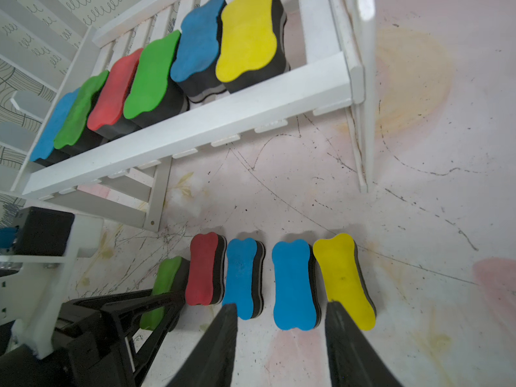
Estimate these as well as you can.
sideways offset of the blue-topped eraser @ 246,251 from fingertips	Left by 1.4 in
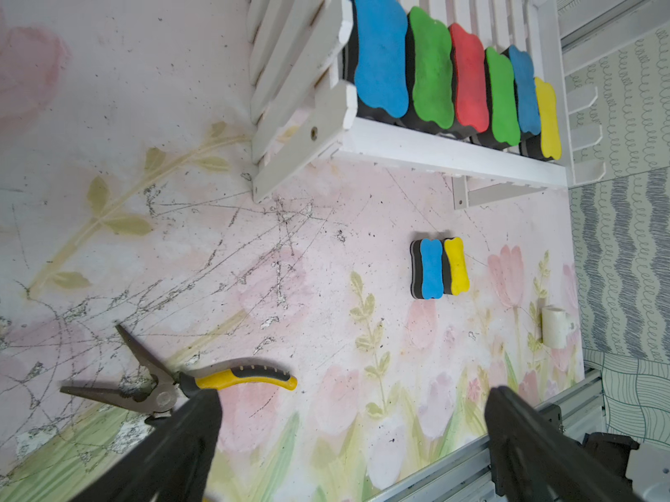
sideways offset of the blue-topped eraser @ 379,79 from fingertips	Right by 0.6 in
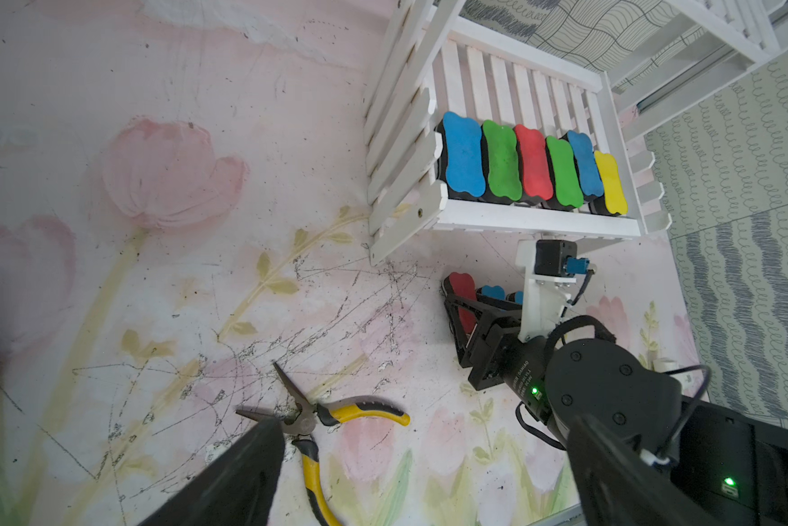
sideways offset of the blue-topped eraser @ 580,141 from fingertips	Right by 6.6 in
